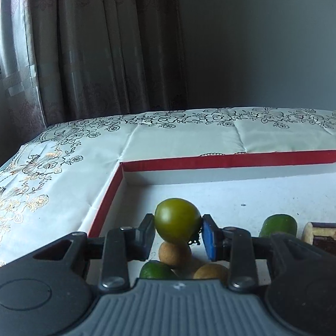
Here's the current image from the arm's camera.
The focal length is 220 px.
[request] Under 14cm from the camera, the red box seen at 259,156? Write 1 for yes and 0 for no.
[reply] 0
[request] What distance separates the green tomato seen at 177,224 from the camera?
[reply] I'd estimate 13.2cm.
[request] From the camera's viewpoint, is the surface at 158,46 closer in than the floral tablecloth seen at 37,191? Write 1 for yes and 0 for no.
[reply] 0
